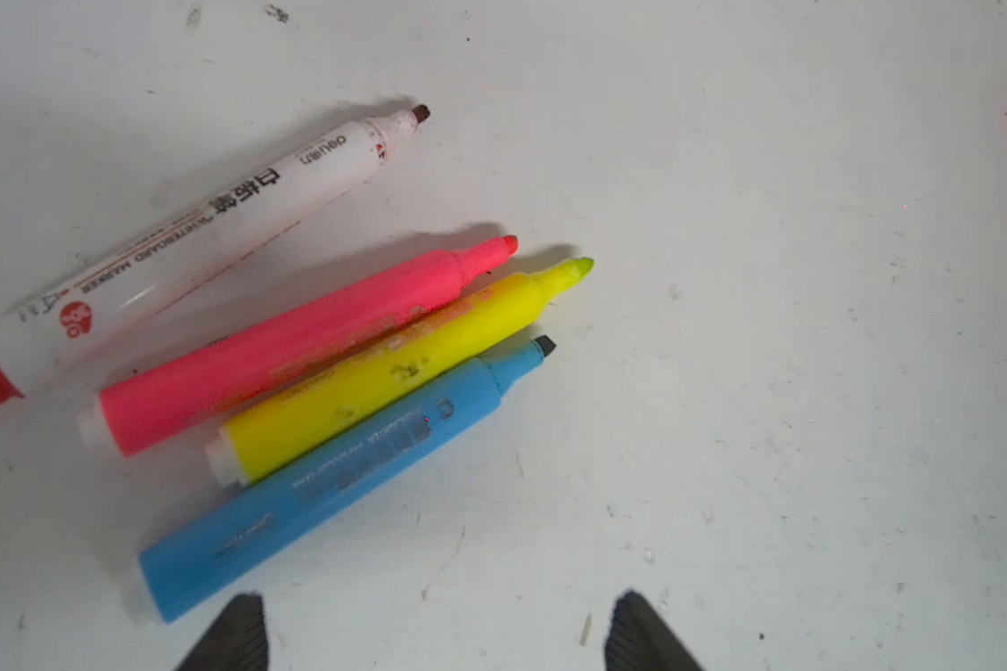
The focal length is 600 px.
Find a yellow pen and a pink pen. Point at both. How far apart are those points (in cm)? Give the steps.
Yellow pen: at (395, 372), depth: about 15.6 cm
Pink pen: at (304, 340), depth: about 15.0 cm
Gap across the image: about 2.4 cm
Depth gap = 15.6 - 15.0 = 0.6 cm
Straight-line distance = sqrt(gap across the image^2 + depth gap^2) = sqrt(2.4^2 + 0.6^2) = 2.5 cm
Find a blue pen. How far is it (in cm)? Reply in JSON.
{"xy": [339, 478], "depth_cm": 14.6}
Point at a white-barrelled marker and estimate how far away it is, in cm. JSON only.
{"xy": [184, 238], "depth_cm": 14.2}
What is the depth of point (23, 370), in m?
0.12
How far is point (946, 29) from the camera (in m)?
0.32
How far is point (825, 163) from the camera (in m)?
0.26
